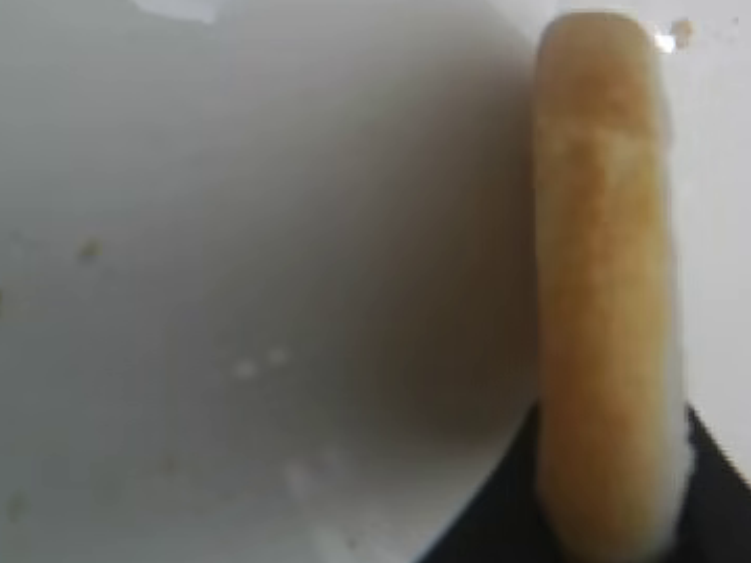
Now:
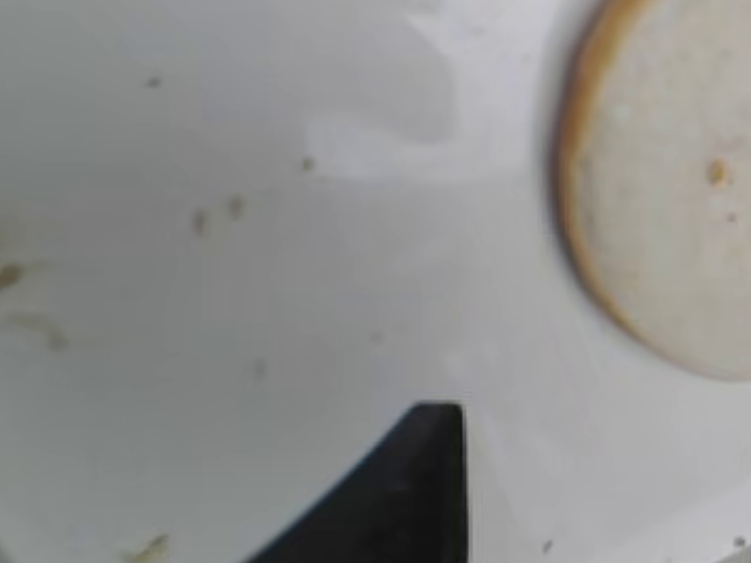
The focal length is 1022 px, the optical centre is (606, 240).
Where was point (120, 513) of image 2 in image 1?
out of view
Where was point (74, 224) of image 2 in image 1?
out of view
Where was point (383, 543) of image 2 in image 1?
on the gripper
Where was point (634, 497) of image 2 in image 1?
out of view
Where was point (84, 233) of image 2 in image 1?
out of view
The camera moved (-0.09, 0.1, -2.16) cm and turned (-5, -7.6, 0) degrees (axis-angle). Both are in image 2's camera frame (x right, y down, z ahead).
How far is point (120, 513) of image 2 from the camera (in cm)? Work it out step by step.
In image 1: out of view, so can't triangulate
Estimated depth: about 17.4 cm
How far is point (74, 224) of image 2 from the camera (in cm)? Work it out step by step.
In image 1: out of view, so can't triangulate
Estimated depth: about 15.1 cm
